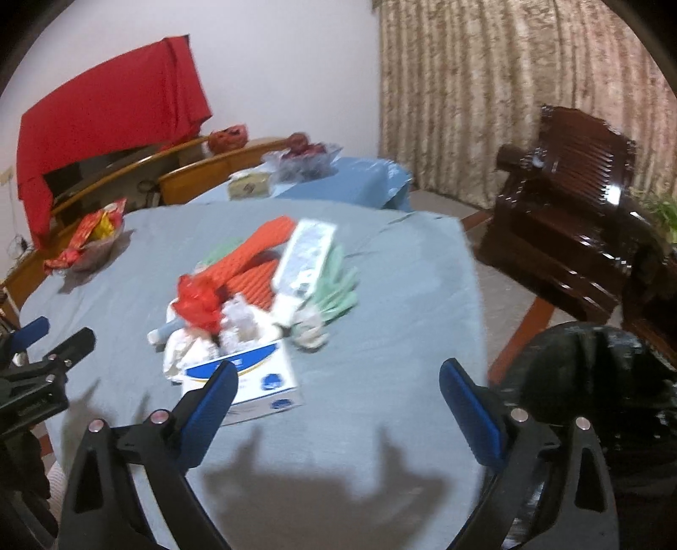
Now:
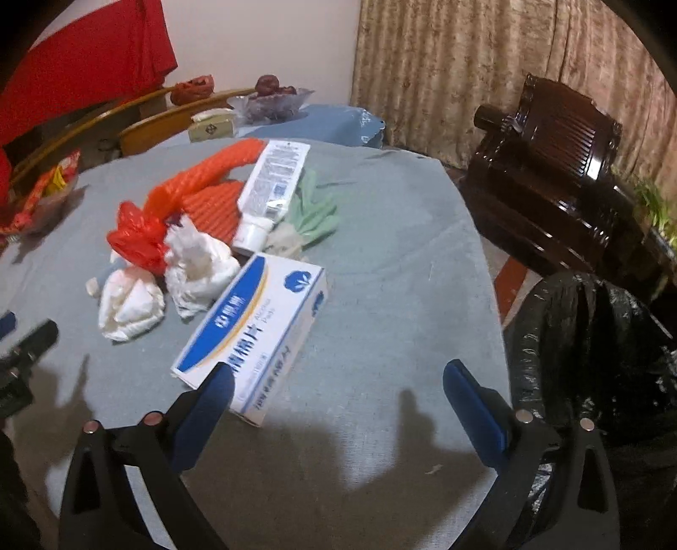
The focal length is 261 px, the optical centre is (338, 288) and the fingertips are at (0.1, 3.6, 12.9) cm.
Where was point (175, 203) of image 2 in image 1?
[222, 285]
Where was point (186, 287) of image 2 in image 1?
[239, 346]
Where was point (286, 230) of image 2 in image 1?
[312, 310]
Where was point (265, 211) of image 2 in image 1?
[295, 291]
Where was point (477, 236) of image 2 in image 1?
[478, 299]
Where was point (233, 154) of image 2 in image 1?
[268, 235]
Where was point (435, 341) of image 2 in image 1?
[429, 395]
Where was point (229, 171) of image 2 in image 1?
[265, 250]
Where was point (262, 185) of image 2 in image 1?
[293, 266]
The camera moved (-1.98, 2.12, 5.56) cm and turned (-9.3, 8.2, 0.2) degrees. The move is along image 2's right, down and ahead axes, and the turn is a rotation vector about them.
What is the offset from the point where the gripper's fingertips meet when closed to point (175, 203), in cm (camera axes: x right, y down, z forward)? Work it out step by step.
Match in image 1: (222, 285)
Lens distortion: too large to triangulate
Depth ≈ 16.7 cm
Right of the camera ≈ -12.8 cm
Down from the camera ≈ -6.7 cm
Offset = (right, down, depth) - fingertips = (-12.8, -6.7, 16.7) - (0.1, 3.6, 12.9) = (-12.9, -10.3, 3.8) cm
Between the fingers? no
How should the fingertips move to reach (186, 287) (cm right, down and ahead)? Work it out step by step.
Match in image 1: (239, 346)
Lens distortion: too large to triangulate
Depth ≈ 16.3 cm
Right of the camera ≈ -10.8 cm
Down from the camera ≈ 0.0 cm
Offset = (right, down, depth) - fingertips = (-10.8, 0.0, 16.3) - (0.1, 3.6, 12.9) = (-10.9, -3.6, 3.4) cm
Between the fingers? no
